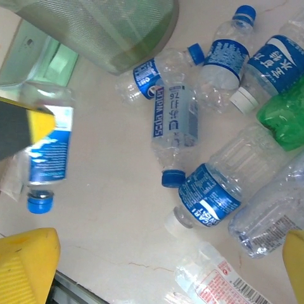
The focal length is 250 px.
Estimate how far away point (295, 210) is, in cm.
22.8
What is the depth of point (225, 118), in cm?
35.0
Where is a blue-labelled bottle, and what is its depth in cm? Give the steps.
Pixel: (210, 197)
Edge pixels: (168, 230), (274, 141)
Span in pixels = √((274 − 168)² + (230 − 141)²) = 138 px
Actual span ≈ 15.9 cm
Depth = focal length × actual span ÷ span in pixels = 250 × 15.9 ÷ 138 = 28.8 cm
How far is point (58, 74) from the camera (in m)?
0.618
